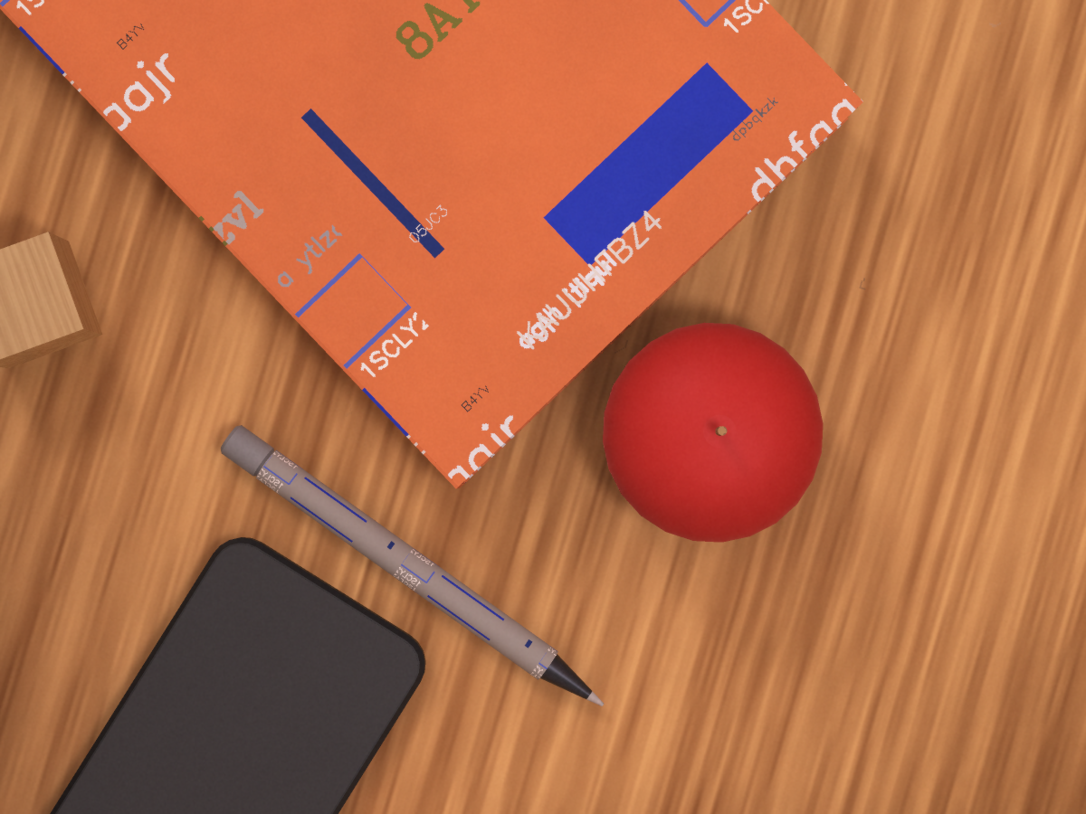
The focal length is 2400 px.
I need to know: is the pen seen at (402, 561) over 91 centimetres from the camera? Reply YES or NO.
NO
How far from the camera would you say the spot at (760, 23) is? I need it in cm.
The depth is 69.0 centimetres.
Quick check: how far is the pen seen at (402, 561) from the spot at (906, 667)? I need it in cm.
15.5 centimetres or so.
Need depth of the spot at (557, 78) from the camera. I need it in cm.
Estimated at 69.0 centimetres.
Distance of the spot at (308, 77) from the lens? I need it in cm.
It's 69.0 centimetres away.
